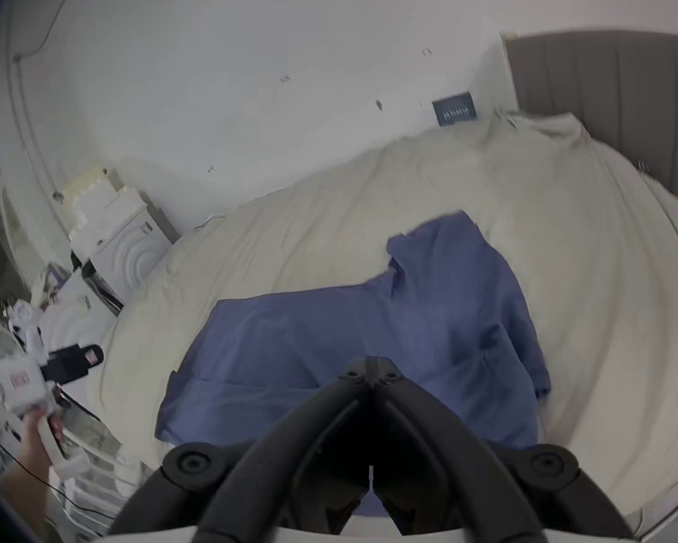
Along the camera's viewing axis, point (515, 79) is 61.1 cm out.
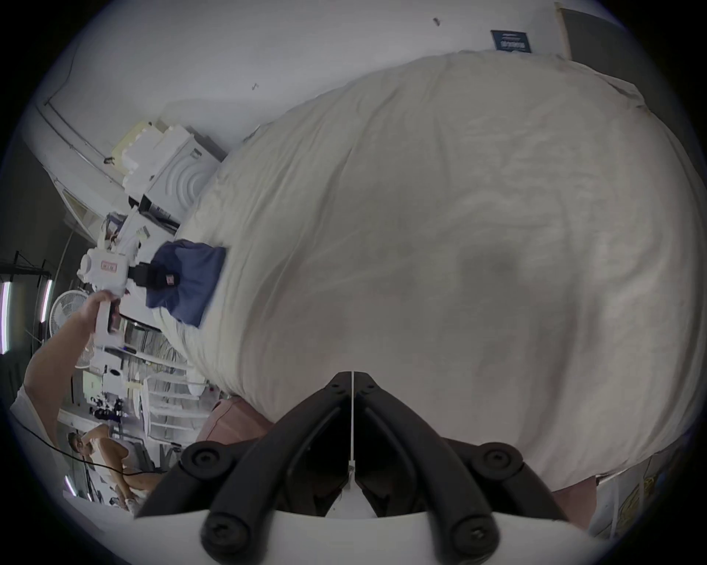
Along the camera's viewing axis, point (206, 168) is 106.7 cm out.
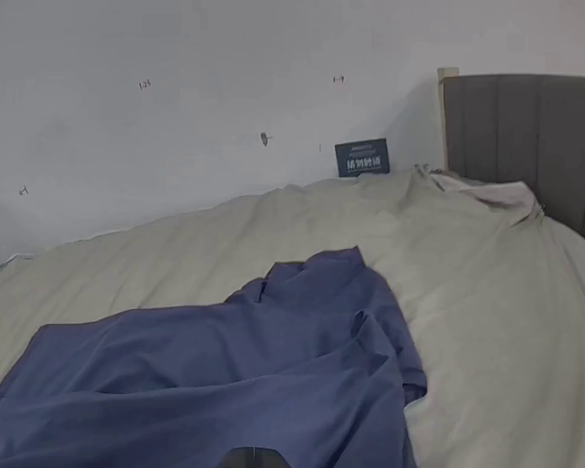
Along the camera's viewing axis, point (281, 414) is 29.9 cm out.
